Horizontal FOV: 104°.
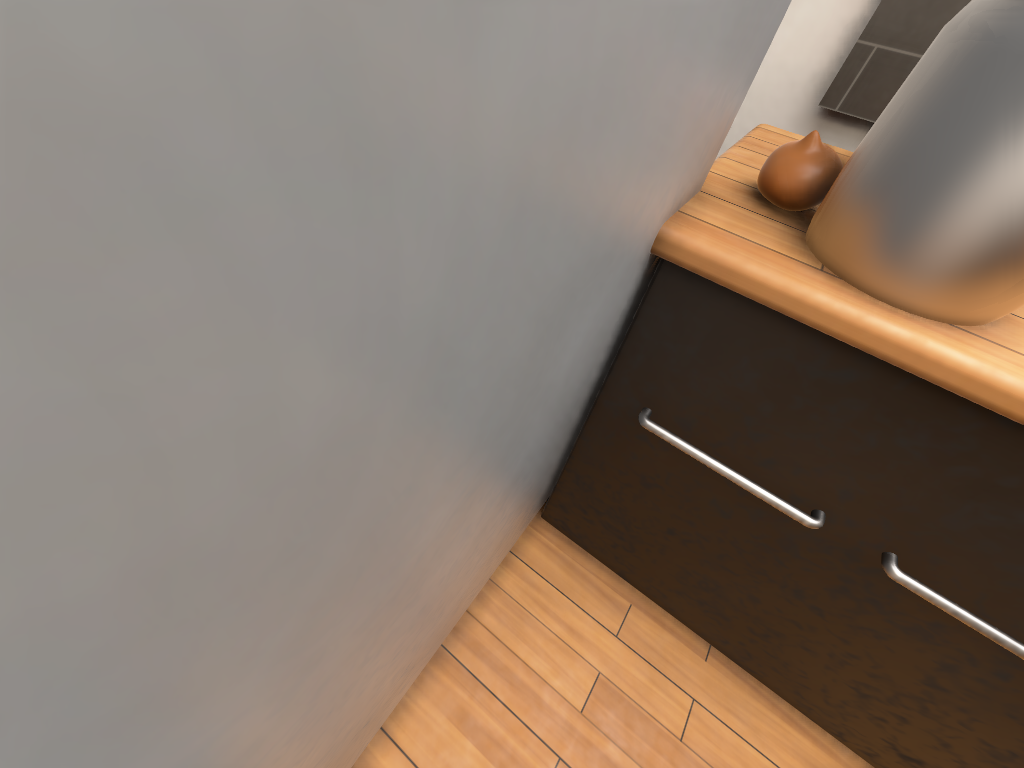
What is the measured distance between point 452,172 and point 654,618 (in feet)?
3.867

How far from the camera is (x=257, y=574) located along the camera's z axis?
0.176 meters

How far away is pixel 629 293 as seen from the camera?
53.6cm

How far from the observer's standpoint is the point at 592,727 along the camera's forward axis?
0.871 metres

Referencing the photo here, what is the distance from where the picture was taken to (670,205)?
457 mm

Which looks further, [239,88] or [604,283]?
[604,283]

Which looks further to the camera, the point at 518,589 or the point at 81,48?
the point at 518,589

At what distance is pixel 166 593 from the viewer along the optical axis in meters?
0.137

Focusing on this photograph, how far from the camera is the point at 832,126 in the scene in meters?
1.002

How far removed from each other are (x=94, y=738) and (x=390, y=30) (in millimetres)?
252

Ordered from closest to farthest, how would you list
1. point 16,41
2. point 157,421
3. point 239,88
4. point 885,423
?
point 16,41 < point 239,88 < point 157,421 < point 885,423

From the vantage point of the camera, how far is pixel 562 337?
0.378 m

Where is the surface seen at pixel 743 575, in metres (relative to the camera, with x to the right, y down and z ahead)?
(0.450, 0.372, 0.782)

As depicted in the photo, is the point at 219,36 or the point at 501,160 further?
the point at 501,160

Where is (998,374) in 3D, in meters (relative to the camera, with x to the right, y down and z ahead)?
(0.453, -0.009, 0.375)

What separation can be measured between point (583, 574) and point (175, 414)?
1127mm

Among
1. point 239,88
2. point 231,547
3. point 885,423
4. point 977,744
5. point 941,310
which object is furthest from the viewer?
point 977,744

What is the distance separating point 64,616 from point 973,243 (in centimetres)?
61.7

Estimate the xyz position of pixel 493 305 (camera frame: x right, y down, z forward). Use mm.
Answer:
(-10, -44, 225)

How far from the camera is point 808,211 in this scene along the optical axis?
1.855ft

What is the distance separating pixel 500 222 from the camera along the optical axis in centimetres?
18.6

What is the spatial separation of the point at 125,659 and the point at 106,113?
169 millimetres

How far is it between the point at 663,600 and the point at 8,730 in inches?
44.63
